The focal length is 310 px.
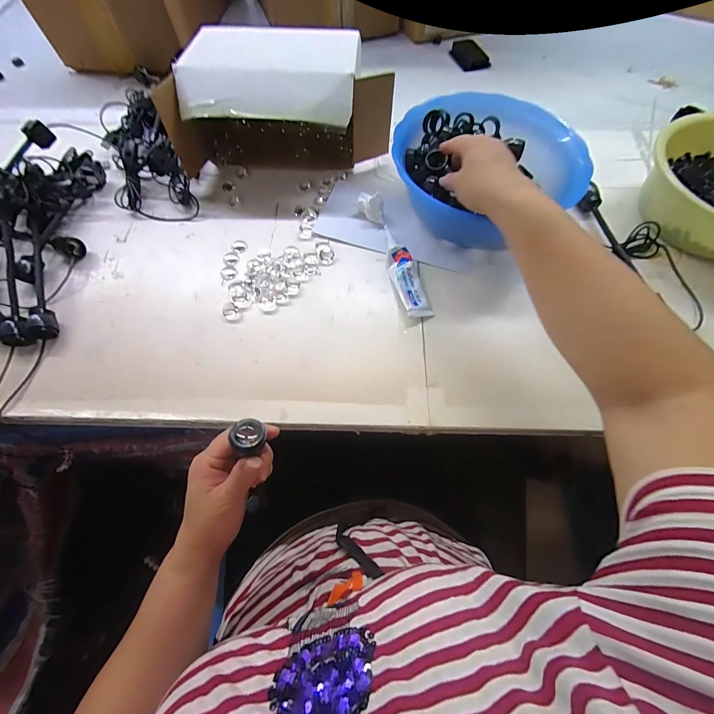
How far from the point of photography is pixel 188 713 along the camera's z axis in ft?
0.64

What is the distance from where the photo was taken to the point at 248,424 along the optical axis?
0.816 ft

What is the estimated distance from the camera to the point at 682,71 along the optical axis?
25.10 inches

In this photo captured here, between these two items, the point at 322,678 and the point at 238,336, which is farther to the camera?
the point at 238,336

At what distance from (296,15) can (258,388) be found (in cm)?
76.4

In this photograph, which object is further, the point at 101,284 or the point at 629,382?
the point at 101,284

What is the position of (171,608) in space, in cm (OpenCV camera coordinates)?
(-15.4, 20.8, 25.7)

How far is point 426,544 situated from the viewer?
0.35 metres

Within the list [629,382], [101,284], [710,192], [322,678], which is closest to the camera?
[322,678]

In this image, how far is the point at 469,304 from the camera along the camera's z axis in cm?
41.3

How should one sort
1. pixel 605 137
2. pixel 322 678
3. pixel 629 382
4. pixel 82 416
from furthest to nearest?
pixel 605 137 → pixel 82 416 → pixel 629 382 → pixel 322 678

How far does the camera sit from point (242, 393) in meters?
0.36

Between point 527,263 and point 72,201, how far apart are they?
636 millimetres

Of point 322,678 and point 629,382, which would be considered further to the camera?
point 629,382

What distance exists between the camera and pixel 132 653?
249mm

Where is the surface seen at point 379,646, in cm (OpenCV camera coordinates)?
(1.6, 20.0, 21.5)

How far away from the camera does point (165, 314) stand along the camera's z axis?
1.339ft

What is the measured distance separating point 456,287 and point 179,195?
43.9cm

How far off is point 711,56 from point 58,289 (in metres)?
1.30

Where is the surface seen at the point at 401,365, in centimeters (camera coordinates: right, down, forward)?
(5.4, 1.0, 37.8)

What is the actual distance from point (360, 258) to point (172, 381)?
0.29m

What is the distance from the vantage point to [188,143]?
0.46 metres

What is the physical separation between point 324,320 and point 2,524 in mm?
949
